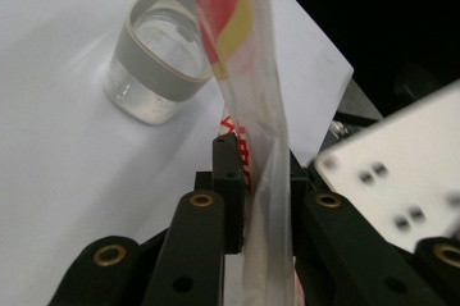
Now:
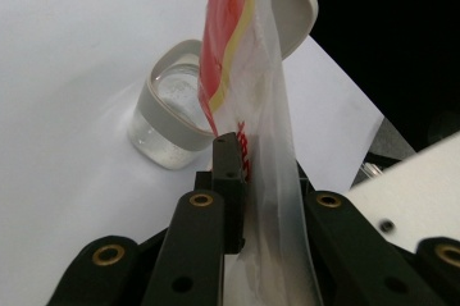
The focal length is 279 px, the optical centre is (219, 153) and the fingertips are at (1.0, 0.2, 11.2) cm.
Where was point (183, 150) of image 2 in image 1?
[167, 101]
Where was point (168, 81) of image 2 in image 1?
[144, 30]
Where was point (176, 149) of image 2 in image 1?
[159, 100]
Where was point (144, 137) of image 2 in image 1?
[122, 92]
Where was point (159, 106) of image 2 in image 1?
[142, 52]
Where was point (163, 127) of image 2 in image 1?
[146, 76]
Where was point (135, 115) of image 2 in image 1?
[111, 67]
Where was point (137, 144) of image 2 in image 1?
[115, 99]
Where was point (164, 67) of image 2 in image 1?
[142, 10]
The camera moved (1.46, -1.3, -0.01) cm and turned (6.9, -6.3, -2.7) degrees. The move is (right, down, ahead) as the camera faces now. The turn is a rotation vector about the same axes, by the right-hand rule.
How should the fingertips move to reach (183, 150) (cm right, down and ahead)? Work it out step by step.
In image 1: (167, 101)
Lens distortion: small
With the camera's turn undone = (167, 101) rotated by (-6.9, 6.3, 2.7) degrees = (200, 134)
Shift in x = 200 − 183 = 17 px
Pixels from centre = 200 − 219 = -19 px
Depth = (focal length × move right − pixels from centre × move ahead) / shift = (279 × 1.46 − (-19) × (-0.01)) / 17 = (407.34 − 0.19) / 17 = 407.15 / 17 = 23.9 cm
Right of the camera = (x − centre x) × depth / focal length = (183 − 219) × 23.9 / 279 = -3.1 cm
Down from the camera = (y − centre y) × depth / focal length = (150 − 153) × 23.9 / 279 = -0.3 cm
Offset = (right, down, depth) − fingertips = (-3.1, -0.3, 23.9) − (1.0, 0.2, 11.2) = (-4.1, -0.5, 12.7) cm
Between the fingers? no
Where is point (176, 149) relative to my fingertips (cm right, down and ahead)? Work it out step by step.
In image 1: (159, 100)
Lens distortion: small
With the camera's turn undone = (159, 100) rotated by (-6.9, 6.3, 2.7) degrees = (193, 133)
Shift in x = 193 − 176 = 17 px
Pixels from centre = 193 − 219 = -26 px
Depth = (focal length × move right − pixels from centre × move ahead) / shift = (279 × 1.46 − (-26) × (-0.01)) / 17 = (407.34 − 0.26) / 17 = 407.08 / 17 = 23.9 cm
Right of the camera = (x − centre x) × depth / focal length = (176 − 219) × 23.9 / 279 = -3.7 cm
Down from the camera = (y − centre y) × depth / focal length = (149 − 153) × 23.9 / 279 = -0.3 cm
Offset = (right, down, depth) − fingertips = (-3.7, -0.3, 23.9) − (1.0, 0.2, 11.2) = (-4.7, -0.5, 12.7) cm
Between the fingers? no
